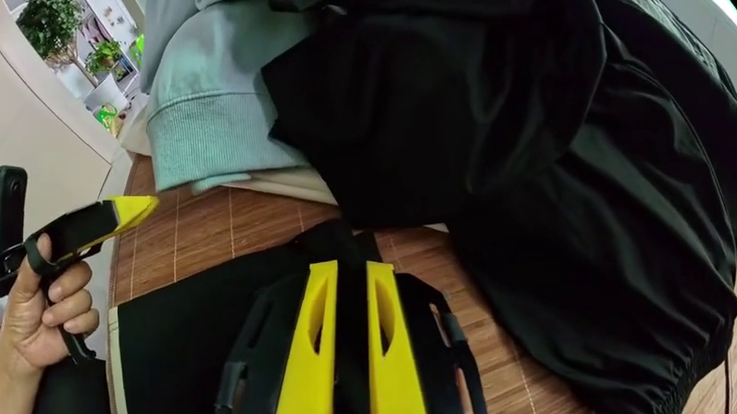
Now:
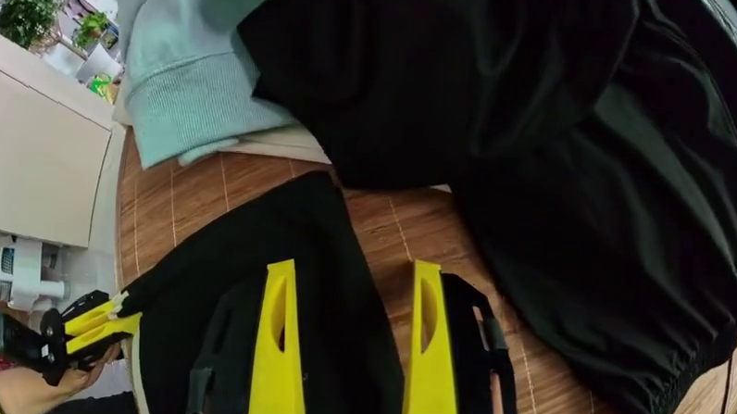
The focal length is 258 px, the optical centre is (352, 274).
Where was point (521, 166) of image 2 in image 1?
[511, 201]
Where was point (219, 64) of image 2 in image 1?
[241, 102]
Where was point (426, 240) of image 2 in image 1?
[425, 275]
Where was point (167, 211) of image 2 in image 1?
[169, 240]
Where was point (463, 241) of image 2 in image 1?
[460, 275]
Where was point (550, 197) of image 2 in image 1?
[538, 227]
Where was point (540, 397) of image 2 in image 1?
out of view
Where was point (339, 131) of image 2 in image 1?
[347, 173]
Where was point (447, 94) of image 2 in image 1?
[446, 138]
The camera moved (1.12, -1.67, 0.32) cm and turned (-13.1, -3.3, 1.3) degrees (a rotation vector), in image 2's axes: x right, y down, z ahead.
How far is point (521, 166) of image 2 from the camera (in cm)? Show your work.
Match in image 1: (511, 201)
Lens distortion: too large to triangulate
Estimated depth ≈ 10.2 cm
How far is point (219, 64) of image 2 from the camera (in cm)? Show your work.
Match in image 1: (241, 102)
Lens distortion: too large to triangulate
Estimated depth ≈ 11.8 cm
